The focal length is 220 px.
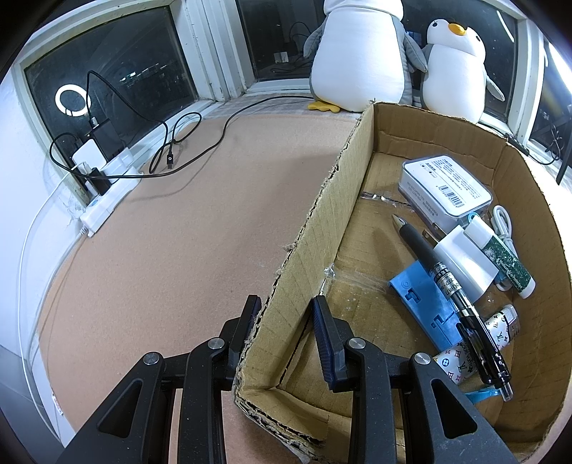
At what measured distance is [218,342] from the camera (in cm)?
7.6

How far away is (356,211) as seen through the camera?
0.570ft

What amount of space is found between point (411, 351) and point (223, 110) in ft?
1.742

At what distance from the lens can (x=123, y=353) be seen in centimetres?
13.1

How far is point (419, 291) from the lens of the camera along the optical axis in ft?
0.379

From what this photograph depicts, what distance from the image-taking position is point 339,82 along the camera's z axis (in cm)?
27.1

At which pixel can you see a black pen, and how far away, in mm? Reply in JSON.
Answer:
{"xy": [447, 282], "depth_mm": 94}

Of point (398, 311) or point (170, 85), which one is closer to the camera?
point (398, 311)

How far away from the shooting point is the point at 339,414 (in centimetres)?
9.0

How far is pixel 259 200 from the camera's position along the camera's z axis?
8.09 inches

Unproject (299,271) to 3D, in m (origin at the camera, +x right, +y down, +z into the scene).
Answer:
(0.006, 0.012, 0.095)

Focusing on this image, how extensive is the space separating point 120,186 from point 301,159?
0.904ft

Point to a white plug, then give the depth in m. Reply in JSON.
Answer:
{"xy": [461, 260], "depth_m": 0.106}

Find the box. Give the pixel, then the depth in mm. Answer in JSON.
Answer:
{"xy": [321, 221], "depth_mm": 109}

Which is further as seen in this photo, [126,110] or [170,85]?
[170,85]

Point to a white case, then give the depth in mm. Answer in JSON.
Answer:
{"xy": [445, 186], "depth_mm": 137}

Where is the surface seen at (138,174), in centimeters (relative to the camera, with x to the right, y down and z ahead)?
(-24.5, -11.4, 29.0)

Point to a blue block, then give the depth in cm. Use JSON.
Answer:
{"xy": [422, 302], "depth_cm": 11.1}

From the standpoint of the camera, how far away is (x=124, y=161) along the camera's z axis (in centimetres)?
26.9

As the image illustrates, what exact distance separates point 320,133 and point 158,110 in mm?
380

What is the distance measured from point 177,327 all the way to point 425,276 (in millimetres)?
178
